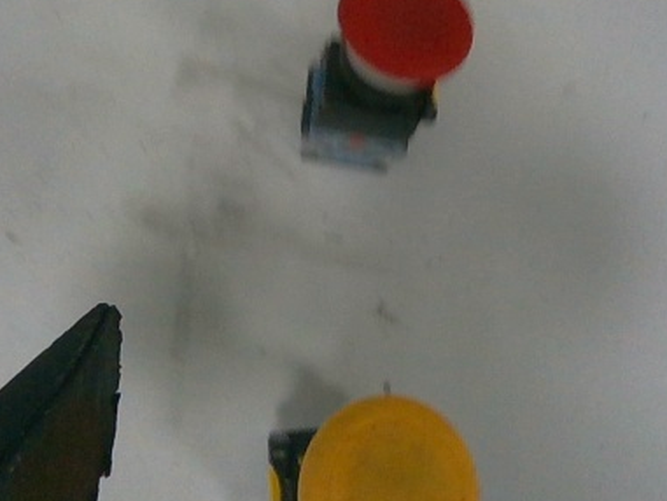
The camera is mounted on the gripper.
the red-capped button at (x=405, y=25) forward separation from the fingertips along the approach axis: 10.1 centimeters
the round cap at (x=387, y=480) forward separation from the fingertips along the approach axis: 1.2 centimeters
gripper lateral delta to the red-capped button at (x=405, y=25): Right by 1.3 centimeters
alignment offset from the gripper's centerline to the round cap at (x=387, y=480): Right by 0.5 centimeters, down by 5.7 centimeters
